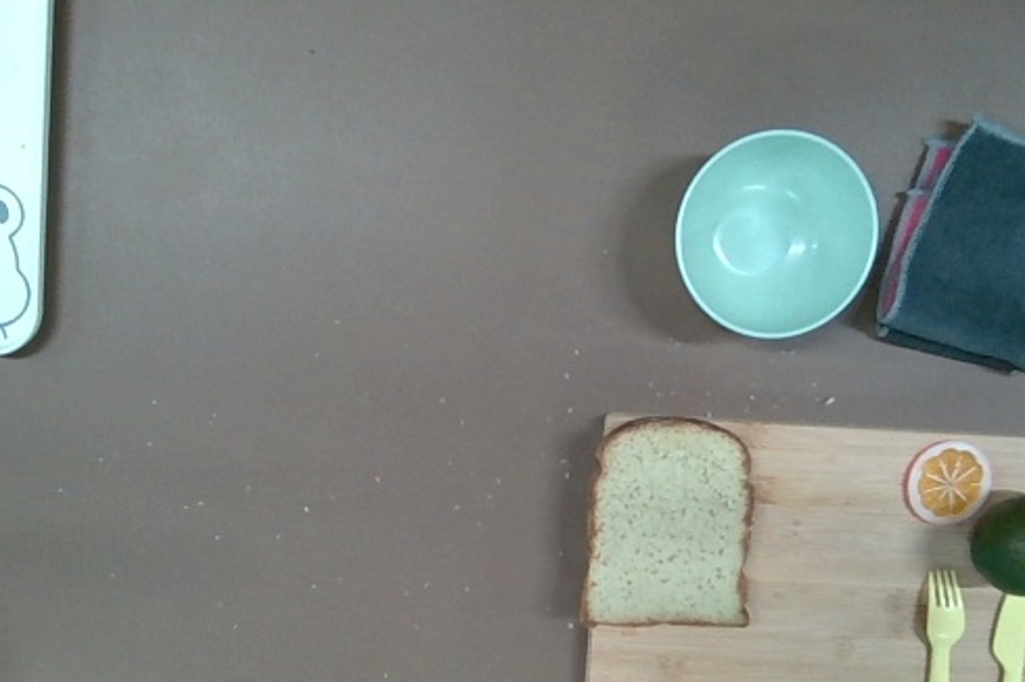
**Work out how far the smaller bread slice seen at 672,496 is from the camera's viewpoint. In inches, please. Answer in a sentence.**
Along the camera's viewing axis, the smaller bread slice seen at 672,496 is 20.9 inches out.

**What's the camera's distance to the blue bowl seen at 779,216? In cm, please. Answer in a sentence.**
From the viewpoint of this photo, the blue bowl seen at 779,216 is 50.7 centimeters away.

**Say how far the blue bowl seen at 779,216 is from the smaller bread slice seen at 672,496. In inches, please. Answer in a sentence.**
The blue bowl seen at 779,216 and the smaller bread slice seen at 672,496 are 7.5 inches apart.

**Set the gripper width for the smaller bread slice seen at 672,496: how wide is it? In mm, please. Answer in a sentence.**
The breadth of the smaller bread slice seen at 672,496 is about 106 millimeters.

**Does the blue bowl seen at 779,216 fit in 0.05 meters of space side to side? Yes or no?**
no

